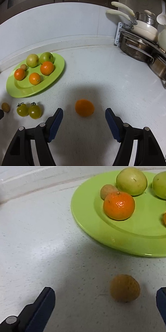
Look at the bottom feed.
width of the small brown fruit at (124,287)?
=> 2.8 centimeters.
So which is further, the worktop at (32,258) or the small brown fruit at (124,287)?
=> The worktop.
